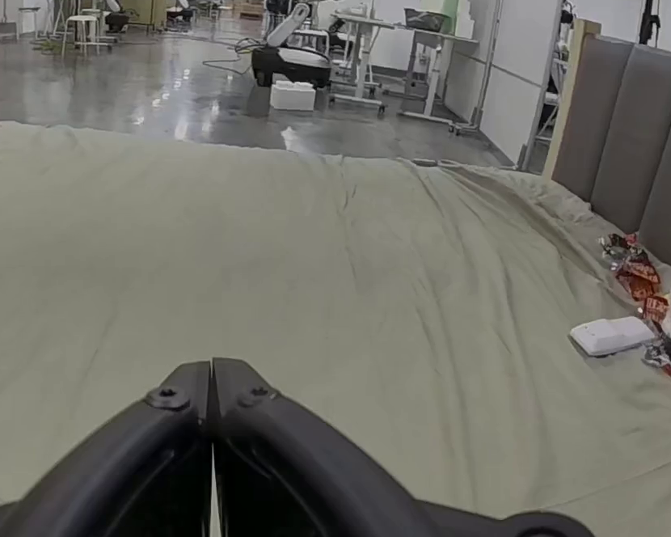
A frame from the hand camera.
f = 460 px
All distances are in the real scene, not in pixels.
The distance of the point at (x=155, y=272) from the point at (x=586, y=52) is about 987 millimeters.
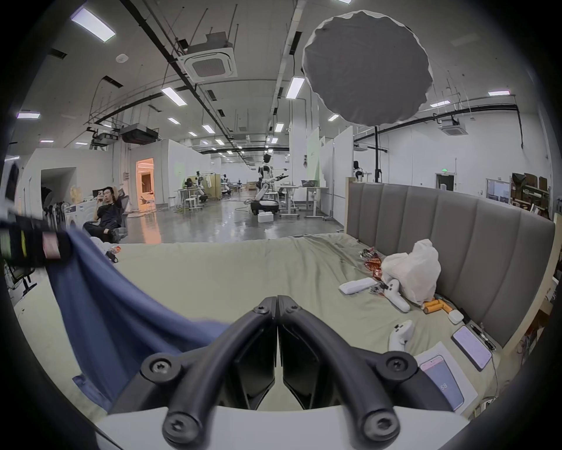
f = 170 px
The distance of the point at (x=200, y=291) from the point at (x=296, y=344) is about 543 millimeters.
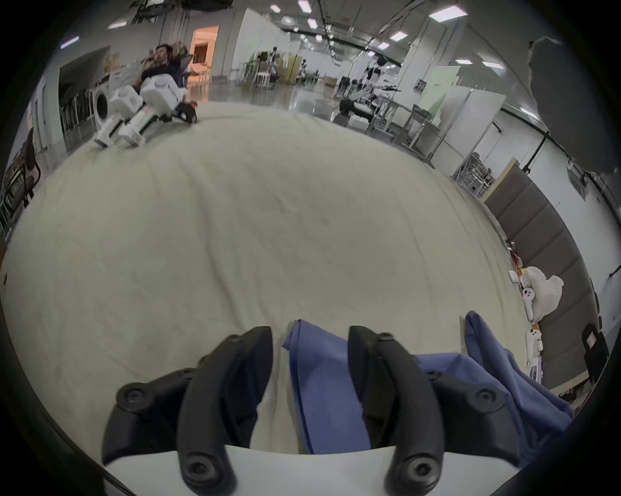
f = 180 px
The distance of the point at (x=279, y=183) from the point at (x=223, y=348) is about 256 millimeters.
